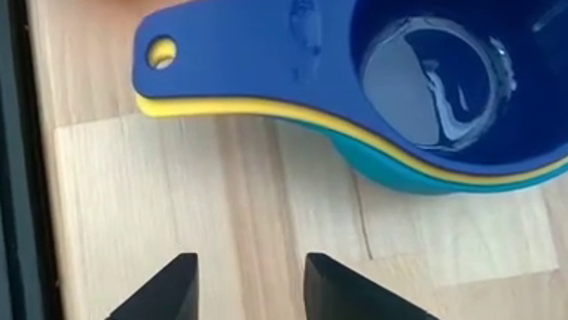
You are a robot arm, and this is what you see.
Checking: how far is the surface at (415,90) from my camera right now? Roughly is fine. Write numbers in words.

nineteen centimetres

Less than 30 centimetres from the camera: is that where the surface at (473,299) is? Reply YES or NO.

YES

Roughly how far is the surface at (315,197) from the surface at (133,157) in the actual scene? Roughly is fine. Write numbers in words.

eight centimetres

The surface at (495,30) — depth? Roughly is fine. Write numbers in words.

eighteen centimetres

Need depth of the surface at (240,299) from the camera. Roughly is fine. Write numbers in words.

eighteen centimetres

